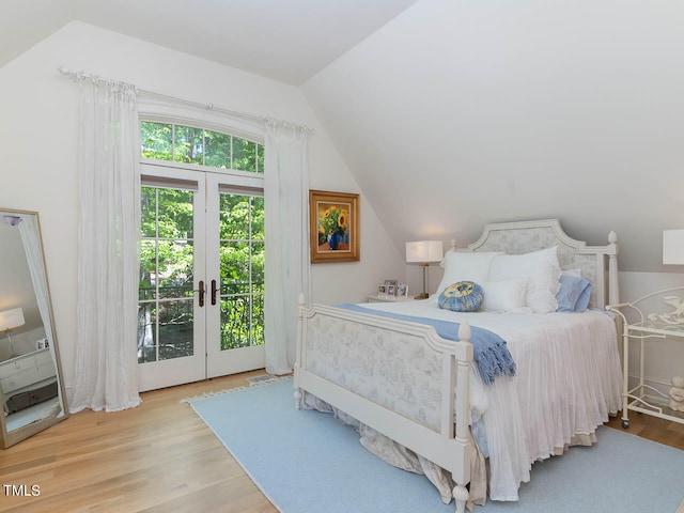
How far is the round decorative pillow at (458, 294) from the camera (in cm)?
302.7
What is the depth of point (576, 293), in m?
3.04
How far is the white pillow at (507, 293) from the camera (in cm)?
296.9
